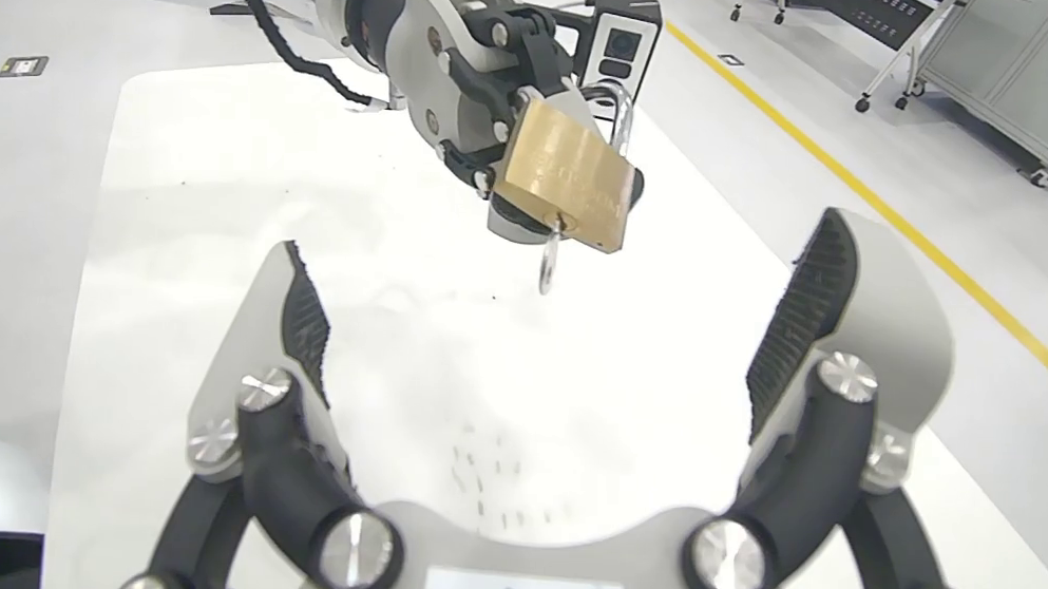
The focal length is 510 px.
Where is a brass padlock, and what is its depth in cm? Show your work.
Position in the image: (557, 169)
Opposite edges: (544, 225), (598, 131)
Apparent span = √((598 - 544)² + (225 - 131)²) = 108 px
Actual span ≈ 3.5 cm
Depth = focal length × actual span / apparent span = 510 × 3.5 / 108 = 16.5 cm
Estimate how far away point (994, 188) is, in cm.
229.3
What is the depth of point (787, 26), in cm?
341.4
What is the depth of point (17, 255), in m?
1.192
